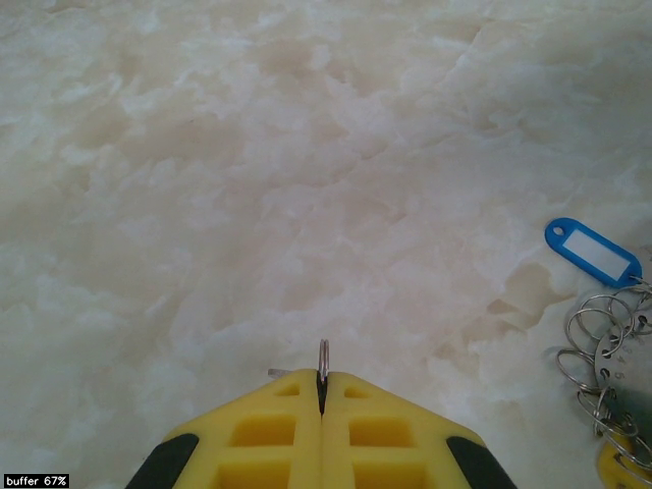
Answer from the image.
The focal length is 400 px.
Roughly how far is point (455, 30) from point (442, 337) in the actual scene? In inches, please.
That's roughly 8.7 inches.
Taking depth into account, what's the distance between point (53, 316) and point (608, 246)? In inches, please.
Straight line: 11.7 inches.
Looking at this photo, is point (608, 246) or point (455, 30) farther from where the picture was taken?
My answer is point (455, 30).
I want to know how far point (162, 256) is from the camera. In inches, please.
Estimated at 8.8 inches.
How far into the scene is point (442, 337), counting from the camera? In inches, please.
Somewhere near 7.7 inches.
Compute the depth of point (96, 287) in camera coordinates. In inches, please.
The depth is 8.6 inches.
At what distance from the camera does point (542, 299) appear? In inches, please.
Close to 7.9 inches.
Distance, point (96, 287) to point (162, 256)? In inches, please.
Straight line: 1.5 inches.
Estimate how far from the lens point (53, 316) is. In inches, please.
Maybe 8.3 inches.
